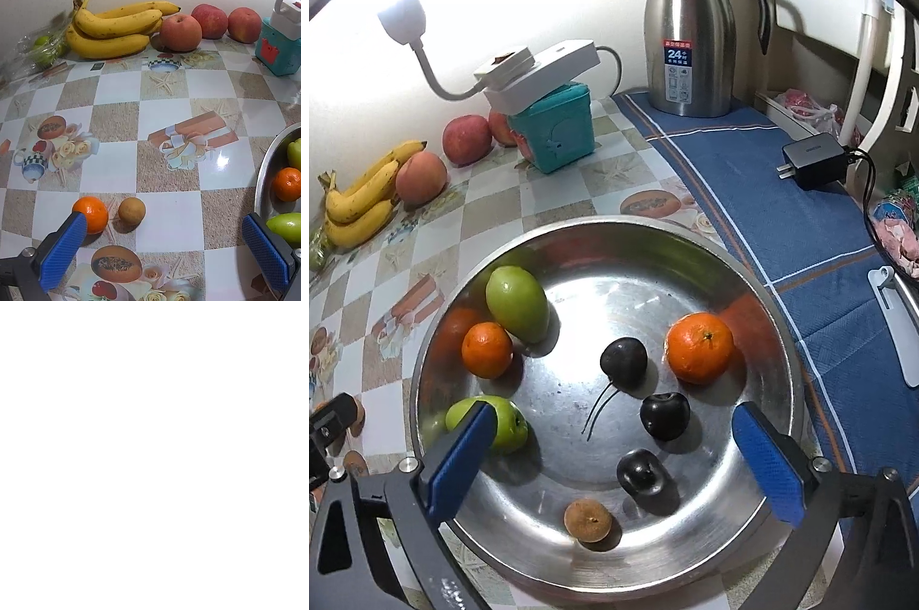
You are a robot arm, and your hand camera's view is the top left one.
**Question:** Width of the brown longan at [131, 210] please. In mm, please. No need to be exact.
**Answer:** 25 mm

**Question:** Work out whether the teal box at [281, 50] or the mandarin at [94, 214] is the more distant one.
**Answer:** the teal box

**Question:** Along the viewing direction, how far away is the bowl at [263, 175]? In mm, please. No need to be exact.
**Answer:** 158 mm

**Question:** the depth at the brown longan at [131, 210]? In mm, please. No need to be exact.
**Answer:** 163 mm

